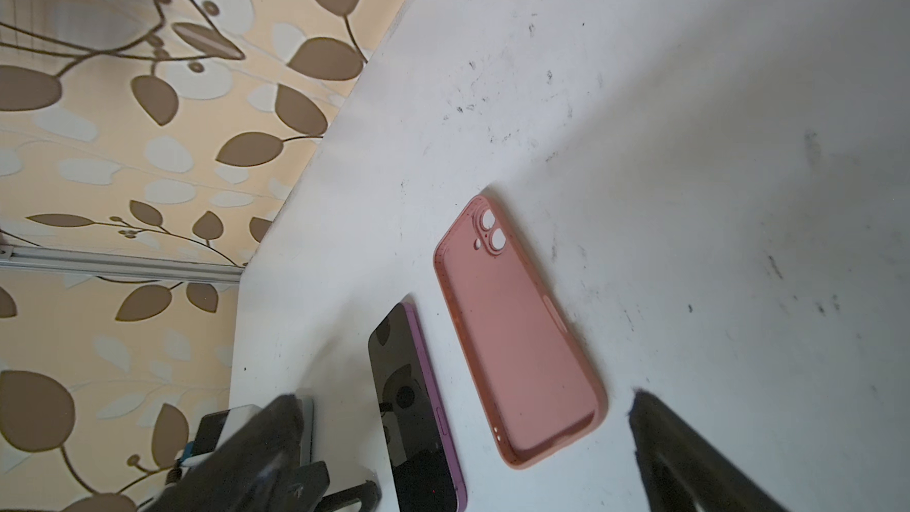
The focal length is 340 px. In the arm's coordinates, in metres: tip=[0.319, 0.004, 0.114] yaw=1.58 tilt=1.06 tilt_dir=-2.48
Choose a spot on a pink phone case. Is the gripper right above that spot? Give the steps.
Pink phone case: pixel (539, 386)
Spot straight below the gripper: (623, 385)
Error right in the image ≈ -0.046 m
Error up in the image ≈ -0.005 m
Image right, in the arm's axes = (cos(yaw), sin(yaw)) = (cos(1.58), sin(1.58)) = (-0.009, 1.000)
Image up, in the arm's axes = (-sin(yaw), cos(yaw)) = (-1.000, -0.009)
Move = error right * image right + error up * image up = -0.046 * (-0.009, 1.000) + (-0.005) * (-1.000, -0.009) = (0.005, -0.046) m
Goal = tip + move = (0.319, 0.004) + (0.005, -0.046) = (0.324, -0.042) m
Distance to move = sqrt(0.005^2 + (-0.046)^2) = 0.046 m
Lined up (within 0.02 m)? 0.046 >= 0.02, so no
